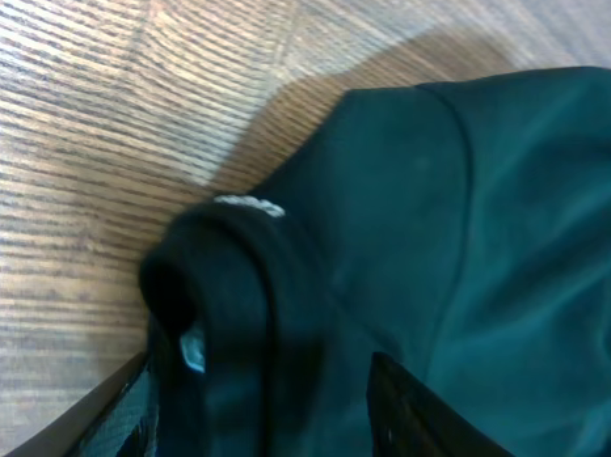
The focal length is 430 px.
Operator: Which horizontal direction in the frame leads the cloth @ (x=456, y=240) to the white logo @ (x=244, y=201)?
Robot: left
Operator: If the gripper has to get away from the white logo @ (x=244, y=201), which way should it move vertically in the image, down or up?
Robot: down
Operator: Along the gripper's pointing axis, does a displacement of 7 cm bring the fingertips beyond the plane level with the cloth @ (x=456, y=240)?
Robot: Yes
